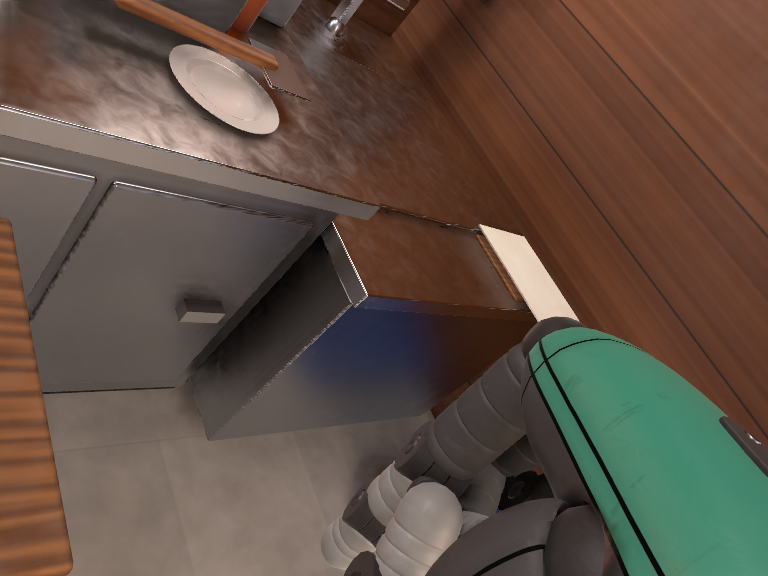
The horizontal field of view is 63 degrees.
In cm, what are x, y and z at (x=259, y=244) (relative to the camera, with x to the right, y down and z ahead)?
(-27.3, -9.5, 137.1)

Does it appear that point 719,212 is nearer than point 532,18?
Yes

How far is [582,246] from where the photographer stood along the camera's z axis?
2340mm

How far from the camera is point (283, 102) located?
139.4 cm

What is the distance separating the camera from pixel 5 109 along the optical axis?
83.7 cm

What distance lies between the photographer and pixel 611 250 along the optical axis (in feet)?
7.432

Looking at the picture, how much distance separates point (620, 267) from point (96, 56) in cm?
181.4

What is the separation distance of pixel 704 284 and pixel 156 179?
1.743 metres

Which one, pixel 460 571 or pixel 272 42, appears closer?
pixel 460 571

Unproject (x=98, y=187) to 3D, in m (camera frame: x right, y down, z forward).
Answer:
(-0.487, -0.171, 1.066)

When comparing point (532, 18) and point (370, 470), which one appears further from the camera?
point (532, 18)

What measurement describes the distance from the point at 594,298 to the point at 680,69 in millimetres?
841

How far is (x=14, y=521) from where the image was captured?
65.3cm

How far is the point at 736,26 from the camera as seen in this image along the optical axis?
204.7 centimetres

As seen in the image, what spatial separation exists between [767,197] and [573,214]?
638 mm

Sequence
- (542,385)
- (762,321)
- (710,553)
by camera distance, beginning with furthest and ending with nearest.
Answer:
(762,321) > (542,385) > (710,553)

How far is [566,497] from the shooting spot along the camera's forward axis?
10.1 cm

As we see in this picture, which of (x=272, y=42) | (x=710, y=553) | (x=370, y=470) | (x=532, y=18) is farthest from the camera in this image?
(x=532, y=18)

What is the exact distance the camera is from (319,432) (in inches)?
87.68

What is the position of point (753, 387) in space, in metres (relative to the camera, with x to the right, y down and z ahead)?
(1.143, 0.308, 1.935)

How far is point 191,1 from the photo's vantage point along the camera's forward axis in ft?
4.233

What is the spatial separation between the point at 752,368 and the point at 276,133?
1617mm

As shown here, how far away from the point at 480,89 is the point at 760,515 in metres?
2.795
